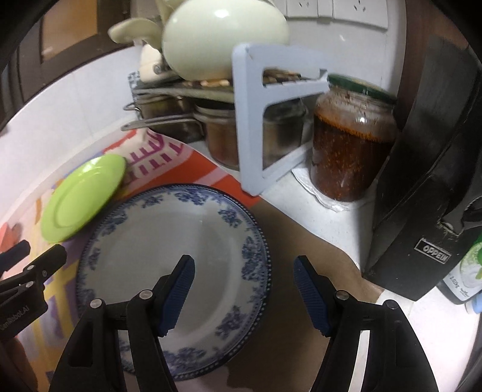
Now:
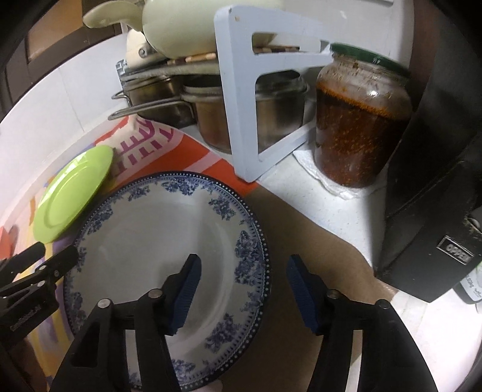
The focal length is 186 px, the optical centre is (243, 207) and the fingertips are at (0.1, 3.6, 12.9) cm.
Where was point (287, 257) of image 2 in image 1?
[294, 258]
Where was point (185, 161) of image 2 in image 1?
[195, 174]
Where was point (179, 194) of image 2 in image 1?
[191, 204]
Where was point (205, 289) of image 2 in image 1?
[212, 285]
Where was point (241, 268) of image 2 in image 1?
[247, 267]
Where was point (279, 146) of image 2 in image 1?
[280, 165]
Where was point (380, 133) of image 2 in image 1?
[367, 154]
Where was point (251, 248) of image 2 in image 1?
[255, 250]
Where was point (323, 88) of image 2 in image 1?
[319, 115]
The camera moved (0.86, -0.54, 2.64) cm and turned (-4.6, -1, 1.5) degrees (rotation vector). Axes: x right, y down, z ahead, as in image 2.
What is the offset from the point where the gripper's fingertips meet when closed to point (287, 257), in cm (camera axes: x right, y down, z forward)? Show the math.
Same point in image 1: (294, 258)
Lens distortion: too large to triangulate
Depth by eye ≈ 14.2 cm
Right of the camera ≈ 3.5 cm
Down from the camera ≈ 3.9 cm
From the fingertips = (right, down, depth) − fingertips = (3.5, 3.9, 14.2) − (0.1, 3.6, 12.9) = (3.4, 0.3, 1.3) cm
Between the fingers? maybe
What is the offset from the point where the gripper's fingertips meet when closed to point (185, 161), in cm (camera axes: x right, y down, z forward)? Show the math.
Same point in image 1: (195, 174)
Lens distortion: too large to triangulate
Depth by eye ≈ 22.6 cm
Right of the camera ≈ -7.5 cm
Down from the camera ≈ -6.0 cm
From the fingertips = (right, down, depth) − fingertips = (-7.5, -6.0, 22.6) − (0.1, 3.6, 12.9) = (-7.6, -9.6, 9.7) cm
Between the fingers? no
